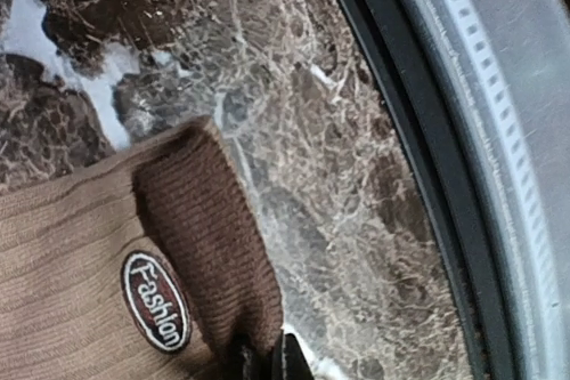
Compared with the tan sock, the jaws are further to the right in the image.
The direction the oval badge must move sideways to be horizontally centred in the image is right.
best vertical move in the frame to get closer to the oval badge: up
